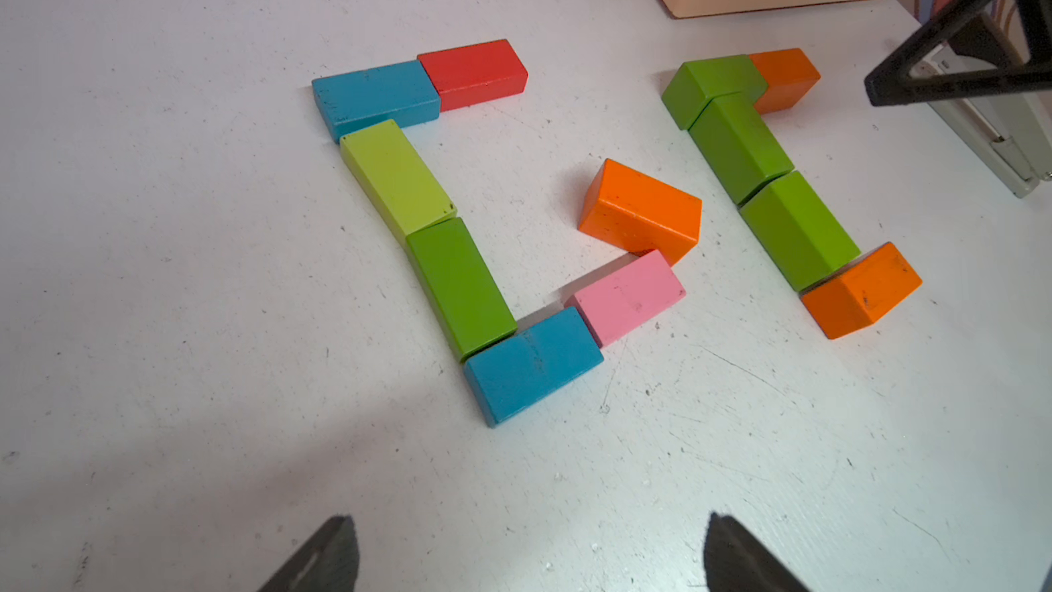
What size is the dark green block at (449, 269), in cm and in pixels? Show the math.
Physical size ≈ 6.1 cm
Edges: (428, 227), (488, 344)
Size in pixels = √((488 - 428)² + (344 - 227)²) = 131 px
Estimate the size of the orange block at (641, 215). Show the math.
Physical size ≈ 6.3 cm
Edges: (587, 191), (698, 240)
Size in pixels = √((698 - 587)² + (240 - 191)²) = 121 px
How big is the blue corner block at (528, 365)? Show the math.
Physical size ≈ 6.0 cm
Edges: (475, 395), (589, 332)
Size in pixels = √((589 - 475)² + (395 - 332)²) = 130 px
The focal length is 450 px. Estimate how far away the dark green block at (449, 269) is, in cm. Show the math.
Depth = focal length × physical size / size in pixels = 450 × 6.1 / 131 = 21.0 cm
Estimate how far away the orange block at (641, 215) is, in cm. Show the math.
Depth = focal length × physical size / size in pixels = 450 × 6.3 / 121 = 23.4 cm
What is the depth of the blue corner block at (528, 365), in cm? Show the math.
Depth = focal length × physical size / size in pixels = 450 × 6.0 / 130 = 20.8 cm
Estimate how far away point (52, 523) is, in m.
0.151
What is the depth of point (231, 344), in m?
0.186
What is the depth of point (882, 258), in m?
0.271
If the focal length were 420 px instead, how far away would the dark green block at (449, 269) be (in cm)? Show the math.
Depth = focal length × physical size / size in pixels = 420 × 6.1 / 131 = 19.6 cm
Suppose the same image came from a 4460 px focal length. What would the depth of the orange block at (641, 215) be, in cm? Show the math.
Depth = focal length × physical size / size in pixels = 4460 × 6.3 / 121 = 232.2 cm
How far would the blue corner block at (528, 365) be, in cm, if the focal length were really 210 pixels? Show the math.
Depth = focal length × physical size / size in pixels = 210 × 6.0 / 130 = 9.7 cm
